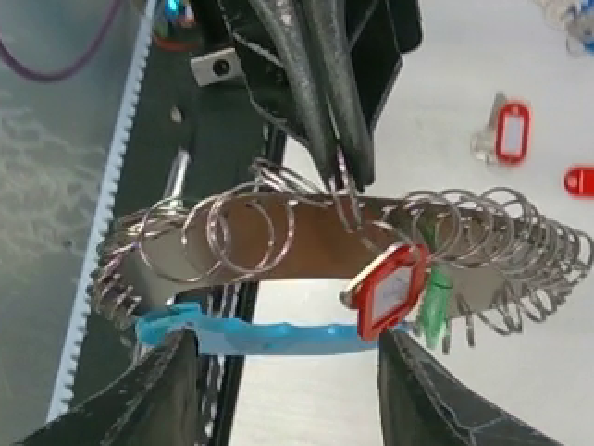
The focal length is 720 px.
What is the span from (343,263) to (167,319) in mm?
54

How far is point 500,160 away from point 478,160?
0.016 meters

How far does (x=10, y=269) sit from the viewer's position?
57.0 cm

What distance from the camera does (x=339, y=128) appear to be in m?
0.184

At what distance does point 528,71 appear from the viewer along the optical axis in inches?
21.26

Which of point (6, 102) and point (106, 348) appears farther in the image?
point (6, 102)

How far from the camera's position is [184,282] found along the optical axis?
0.632 ft

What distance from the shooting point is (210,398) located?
512mm

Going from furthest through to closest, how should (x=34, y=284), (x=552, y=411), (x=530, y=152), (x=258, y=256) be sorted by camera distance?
(x=34, y=284)
(x=530, y=152)
(x=552, y=411)
(x=258, y=256)

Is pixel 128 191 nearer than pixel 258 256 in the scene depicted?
No

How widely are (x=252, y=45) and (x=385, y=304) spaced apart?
9.2cm

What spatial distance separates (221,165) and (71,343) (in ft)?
0.580

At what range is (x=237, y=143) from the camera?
0.564 metres

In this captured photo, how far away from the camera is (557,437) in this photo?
1.519 ft

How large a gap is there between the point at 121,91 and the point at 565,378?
1.328ft

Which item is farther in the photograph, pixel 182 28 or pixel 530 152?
pixel 182 28

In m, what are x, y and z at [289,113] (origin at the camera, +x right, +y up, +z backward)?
(-0.002, 0.033, -0.225)

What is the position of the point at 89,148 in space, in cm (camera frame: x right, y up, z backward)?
(-16.8, 5.9, -58.8)

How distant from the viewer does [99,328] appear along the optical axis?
21.29 inches

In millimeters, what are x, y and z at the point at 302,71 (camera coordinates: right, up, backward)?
(1, 38, -186)

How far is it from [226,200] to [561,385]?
0.368 metres

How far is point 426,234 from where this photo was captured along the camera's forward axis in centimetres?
18.8

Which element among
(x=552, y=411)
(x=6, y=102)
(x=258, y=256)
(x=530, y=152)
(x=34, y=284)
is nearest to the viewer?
(x=258, y=256)
